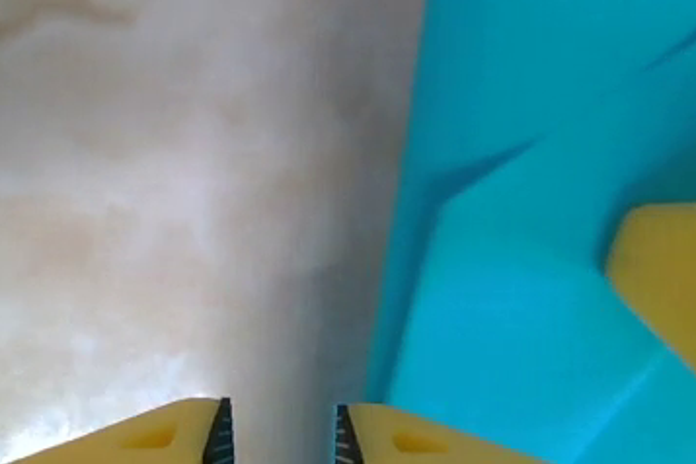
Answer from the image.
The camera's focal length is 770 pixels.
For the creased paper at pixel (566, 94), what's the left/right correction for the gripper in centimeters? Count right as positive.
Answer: 5.0
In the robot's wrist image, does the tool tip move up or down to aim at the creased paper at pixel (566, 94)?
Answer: up
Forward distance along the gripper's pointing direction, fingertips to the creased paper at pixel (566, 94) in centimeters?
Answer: 5.9
